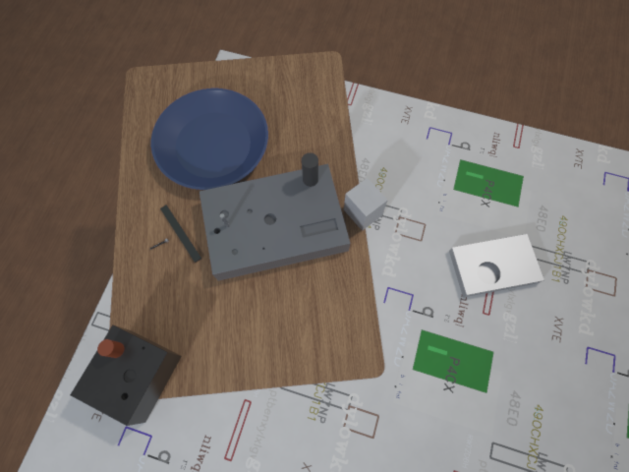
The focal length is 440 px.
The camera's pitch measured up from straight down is 20 degrees.
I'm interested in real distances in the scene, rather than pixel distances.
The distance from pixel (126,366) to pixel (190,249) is 8 inches.
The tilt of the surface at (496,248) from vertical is 90 degrees.
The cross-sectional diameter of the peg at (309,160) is 1 inch.
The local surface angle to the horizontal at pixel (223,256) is 0 degrees.
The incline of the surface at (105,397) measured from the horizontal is 0 degrees.
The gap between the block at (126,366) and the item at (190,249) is 5 inches.
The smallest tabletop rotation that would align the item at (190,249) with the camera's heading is 34 degrees.
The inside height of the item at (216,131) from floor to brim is 1 inch.
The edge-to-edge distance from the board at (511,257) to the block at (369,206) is 5 inches.
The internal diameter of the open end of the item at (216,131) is 8 inches.
